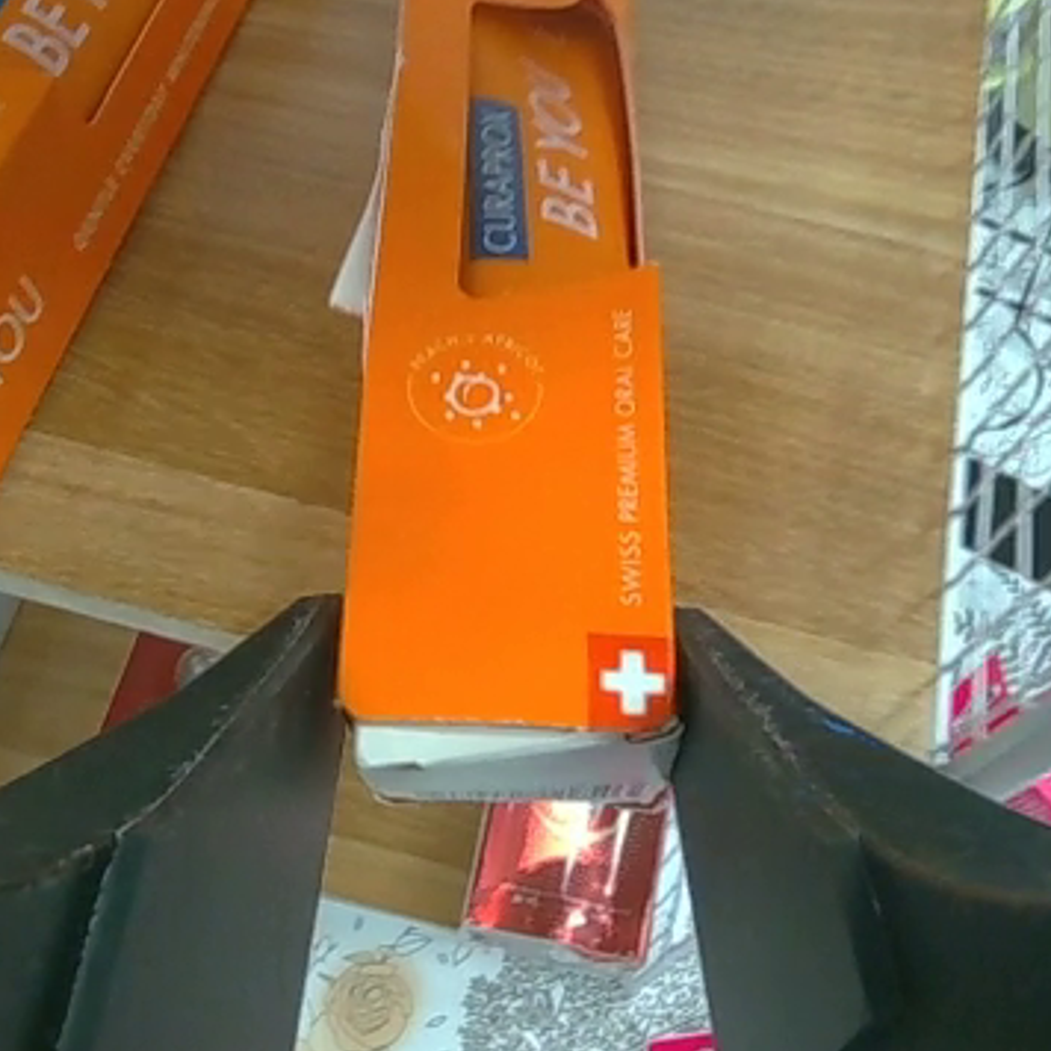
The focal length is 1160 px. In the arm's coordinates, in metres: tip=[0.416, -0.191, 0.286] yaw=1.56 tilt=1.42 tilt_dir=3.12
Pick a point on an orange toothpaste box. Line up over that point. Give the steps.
Orange toothpaste box: at (506, 671)
Going straight down, the gripper lands at: (500, 628)
Gap right in the picture ≈ -0.001 m
Gap up in the picture ≈ -0.013 m
Picture right, in the arm's axes = (cos(yaw), sin(yaw)) = (cos(1.56), sin(1.56)) = (0.011, 1.000)
Picture up, in the arm's axes = (-sin(yaw), cos(yaw)) = (-1.000, 0.011)
Move = gap right × picture right + gap up × picture up = -0.001 × (0.011, 1.000) + (-0.013) × (-1.000, 0.011) = (0.013, -0.001) m
Target = tip + move = (0.416, -0.191) + (0.013, -0.001) = (0.429, -0.192) m
Length of the move = √(0.013² + (-0.001)²) = 0.013 m
Lined up to begin with (within 0.02 m)? 0.013 < 0.02, so yes
